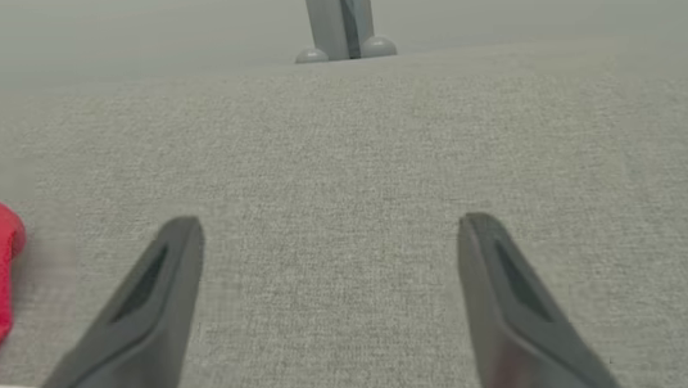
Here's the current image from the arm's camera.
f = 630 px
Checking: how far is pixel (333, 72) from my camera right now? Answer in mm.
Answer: 388
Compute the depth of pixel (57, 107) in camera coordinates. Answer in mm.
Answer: 392
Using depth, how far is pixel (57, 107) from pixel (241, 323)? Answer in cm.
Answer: 24.9
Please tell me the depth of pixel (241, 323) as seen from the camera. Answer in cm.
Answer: 21.7
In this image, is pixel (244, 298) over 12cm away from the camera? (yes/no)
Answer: yes
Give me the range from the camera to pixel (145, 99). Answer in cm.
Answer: 38.5
